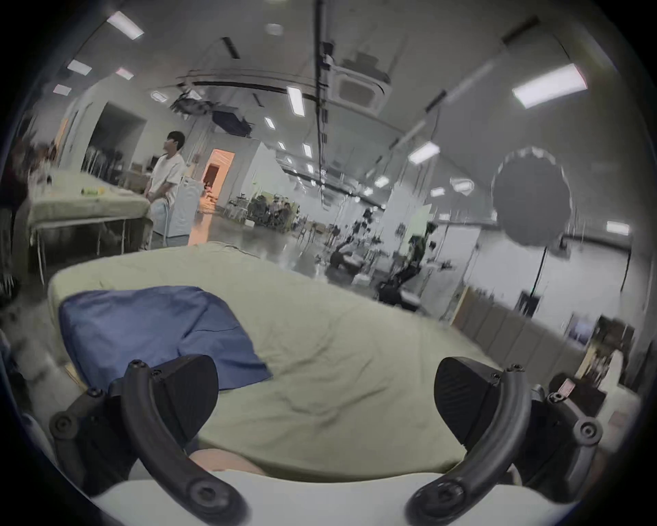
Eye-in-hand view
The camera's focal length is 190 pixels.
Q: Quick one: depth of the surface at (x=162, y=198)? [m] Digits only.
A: 1.41
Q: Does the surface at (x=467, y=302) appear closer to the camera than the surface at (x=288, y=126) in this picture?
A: Yes.
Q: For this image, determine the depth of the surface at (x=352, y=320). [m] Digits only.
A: 0.87
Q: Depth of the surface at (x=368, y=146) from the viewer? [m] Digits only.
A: 7.51
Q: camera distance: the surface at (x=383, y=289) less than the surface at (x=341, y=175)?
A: Yes.
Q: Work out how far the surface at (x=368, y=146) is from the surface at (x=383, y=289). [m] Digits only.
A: 7.36
